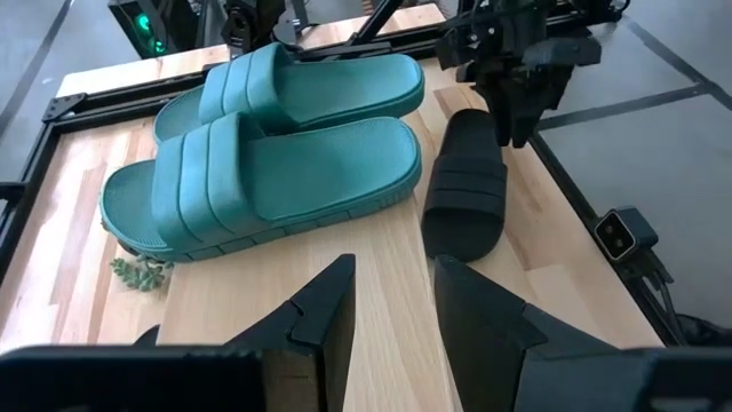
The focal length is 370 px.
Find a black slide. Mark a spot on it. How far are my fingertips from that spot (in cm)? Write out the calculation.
Where the fingertips would meet: at (403, 273), depth: about 11.0 cm
Black slide: at (463, 213), depth: about 42.2 cm
Ahead = object depth - fingertip depth = 42.2 - 11.0 = 31.2 cm
Right of the fingertips: about 9.8 cm
Down from the fingertips: about -1.4 cm
Straight-line distance = sqrt(ahead^2 + right^2 + down^2) = sqrt(31.2^2 + 9.8^2 + (-1.4)^2) = 32.7 cm
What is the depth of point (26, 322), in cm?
44.0
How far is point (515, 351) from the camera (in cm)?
6.0
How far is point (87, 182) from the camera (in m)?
0.566
